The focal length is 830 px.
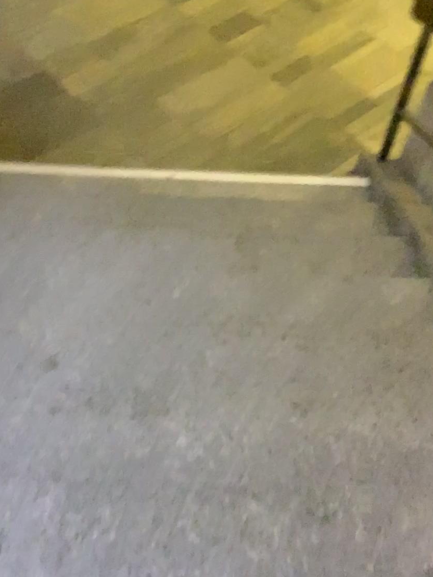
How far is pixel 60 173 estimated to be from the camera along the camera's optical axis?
3698mm

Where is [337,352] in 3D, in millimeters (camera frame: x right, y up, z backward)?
(358, -190, -2481)

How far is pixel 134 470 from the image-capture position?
1981 mm

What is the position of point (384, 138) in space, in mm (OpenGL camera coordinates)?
(801, 720, -3987)

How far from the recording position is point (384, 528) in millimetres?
1831

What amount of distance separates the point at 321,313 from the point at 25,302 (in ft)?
3.16

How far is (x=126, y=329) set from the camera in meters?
2.53

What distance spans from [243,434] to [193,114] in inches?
97.4

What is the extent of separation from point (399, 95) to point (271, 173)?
69 cm

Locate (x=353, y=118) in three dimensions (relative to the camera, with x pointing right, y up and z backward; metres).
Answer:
(0.70, 0.87, -4.28)

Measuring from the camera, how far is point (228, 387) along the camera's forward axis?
2.27m

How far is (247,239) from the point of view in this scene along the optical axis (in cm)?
321

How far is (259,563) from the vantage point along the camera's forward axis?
1718mm

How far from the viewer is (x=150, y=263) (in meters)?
2.98

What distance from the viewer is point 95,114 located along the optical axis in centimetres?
414

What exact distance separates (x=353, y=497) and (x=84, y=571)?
0.65 meters
